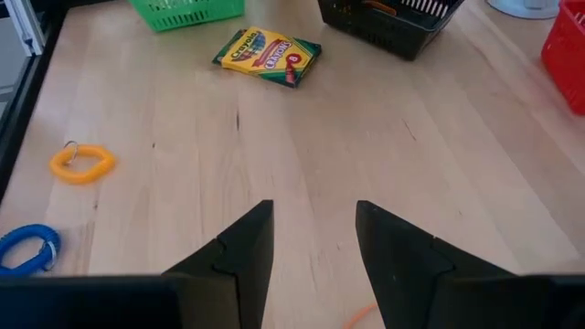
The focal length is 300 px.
Q: How far off is the yellow crayon box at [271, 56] from the fingertips in each gripper direction?
A: left: 1.4in, up: 2.0in, forward: 10.6in
Q: Should you shift left or right to be lined up with the black basket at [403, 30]?
A: right
Q: How far should the fingers shift up or down, in the wrist frame, to be in line with the black basket?
A: up: 3.0in
